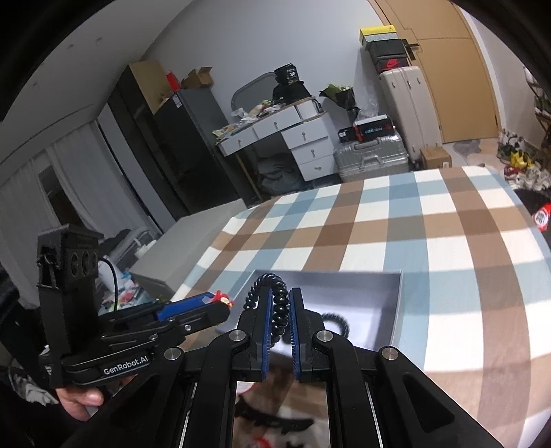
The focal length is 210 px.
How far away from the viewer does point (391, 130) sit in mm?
1039

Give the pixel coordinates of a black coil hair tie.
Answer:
(276,303)

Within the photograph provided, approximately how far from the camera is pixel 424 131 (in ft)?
3.511

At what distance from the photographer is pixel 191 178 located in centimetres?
210.9

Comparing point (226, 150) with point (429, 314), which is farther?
point (226, 150)

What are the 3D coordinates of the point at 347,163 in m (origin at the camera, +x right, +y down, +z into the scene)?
(0.427, -0.488, 1.268)

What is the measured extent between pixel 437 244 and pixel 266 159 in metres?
1.990

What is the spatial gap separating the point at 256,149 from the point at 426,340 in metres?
2.258

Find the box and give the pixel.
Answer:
(396, 303)

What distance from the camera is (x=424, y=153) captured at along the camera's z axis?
1.052m

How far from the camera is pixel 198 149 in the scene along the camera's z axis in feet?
5.975

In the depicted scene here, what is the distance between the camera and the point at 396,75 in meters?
0.902

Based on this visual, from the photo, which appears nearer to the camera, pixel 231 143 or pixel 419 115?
pixel 419 115

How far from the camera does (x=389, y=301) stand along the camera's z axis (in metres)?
0.196

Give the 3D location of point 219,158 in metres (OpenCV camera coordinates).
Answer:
(-0.589, -0.772, 1.864)

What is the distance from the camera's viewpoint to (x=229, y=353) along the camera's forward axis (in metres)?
0.068

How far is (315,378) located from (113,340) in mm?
134

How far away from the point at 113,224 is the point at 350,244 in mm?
3472
